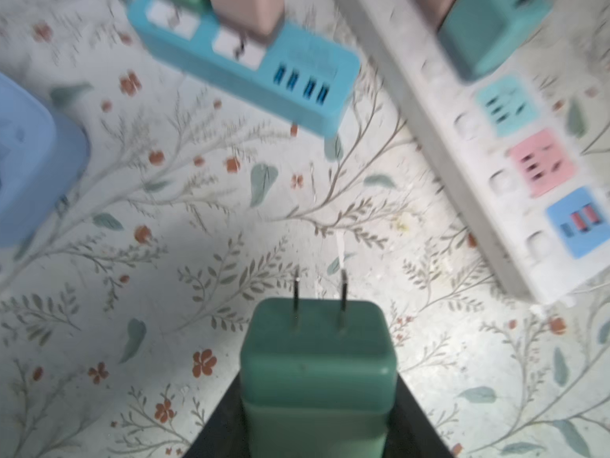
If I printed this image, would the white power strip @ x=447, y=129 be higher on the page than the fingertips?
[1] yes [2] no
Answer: 1
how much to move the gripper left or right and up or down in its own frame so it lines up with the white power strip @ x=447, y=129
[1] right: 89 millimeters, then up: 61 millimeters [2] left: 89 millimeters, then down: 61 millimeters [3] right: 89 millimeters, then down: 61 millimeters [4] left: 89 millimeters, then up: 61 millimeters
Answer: 1
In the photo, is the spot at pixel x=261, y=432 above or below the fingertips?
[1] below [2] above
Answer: 1
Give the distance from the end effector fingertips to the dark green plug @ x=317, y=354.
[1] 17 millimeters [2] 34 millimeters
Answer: 2
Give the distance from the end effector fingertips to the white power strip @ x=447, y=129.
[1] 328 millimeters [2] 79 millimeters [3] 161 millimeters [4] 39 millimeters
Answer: 3
